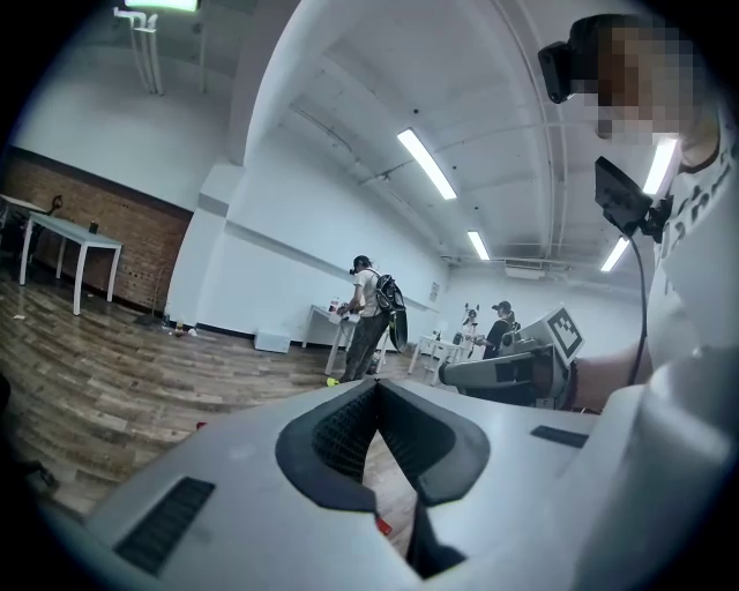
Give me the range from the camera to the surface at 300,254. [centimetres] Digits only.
252.9
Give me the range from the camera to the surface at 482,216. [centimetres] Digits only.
300.3
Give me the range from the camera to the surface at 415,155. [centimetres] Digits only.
170.3
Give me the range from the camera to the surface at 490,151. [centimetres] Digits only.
169.9
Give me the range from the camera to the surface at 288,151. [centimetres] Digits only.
198.0
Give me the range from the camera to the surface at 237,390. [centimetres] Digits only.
111.1
